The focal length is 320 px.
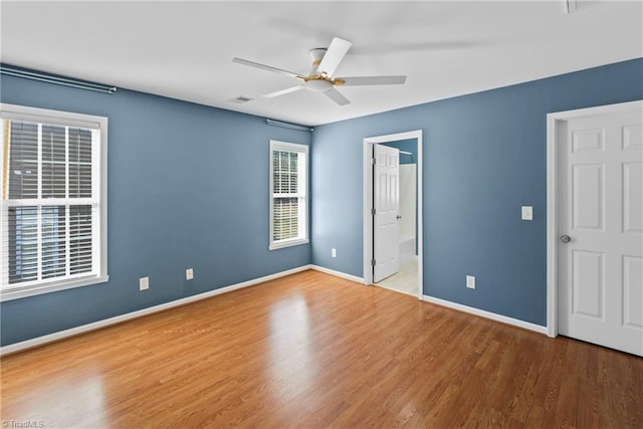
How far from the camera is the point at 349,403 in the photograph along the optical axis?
2.11 metres

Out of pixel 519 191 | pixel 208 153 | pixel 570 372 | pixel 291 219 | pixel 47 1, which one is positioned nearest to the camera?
pixel 47 1

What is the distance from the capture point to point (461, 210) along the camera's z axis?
3.67 m

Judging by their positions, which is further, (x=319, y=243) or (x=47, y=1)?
(x=319, y=243)

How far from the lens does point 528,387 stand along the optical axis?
89.5 inches

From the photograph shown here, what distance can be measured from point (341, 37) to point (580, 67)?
219 cm

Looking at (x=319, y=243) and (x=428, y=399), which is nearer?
(x=428, y=399)

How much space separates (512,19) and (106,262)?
4.02 m

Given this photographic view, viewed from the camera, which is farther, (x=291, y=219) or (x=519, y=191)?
(x=291, y=219)

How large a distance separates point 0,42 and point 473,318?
4794 millimetres

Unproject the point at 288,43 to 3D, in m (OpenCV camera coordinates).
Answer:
(-0.24, -1.25, 2.34)

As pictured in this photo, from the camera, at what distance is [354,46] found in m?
2.37

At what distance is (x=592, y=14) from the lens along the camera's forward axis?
1.97 metres

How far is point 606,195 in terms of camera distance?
2.77m

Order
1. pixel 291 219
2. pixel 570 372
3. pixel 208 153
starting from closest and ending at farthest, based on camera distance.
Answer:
pixel 570 372, pixel 208 153, pixel 291 219

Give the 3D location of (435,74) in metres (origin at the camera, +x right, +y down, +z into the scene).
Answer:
(1.06, -1.30, 2.97)

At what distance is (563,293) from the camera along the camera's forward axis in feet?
10.0

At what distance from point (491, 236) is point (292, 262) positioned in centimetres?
297

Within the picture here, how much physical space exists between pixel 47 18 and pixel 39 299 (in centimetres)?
235

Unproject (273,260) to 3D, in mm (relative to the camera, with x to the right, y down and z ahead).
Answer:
(-739, 715, 4938)

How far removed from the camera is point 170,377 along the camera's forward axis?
2410 mm

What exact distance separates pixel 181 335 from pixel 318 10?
118 inches

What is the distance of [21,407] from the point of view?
207cm
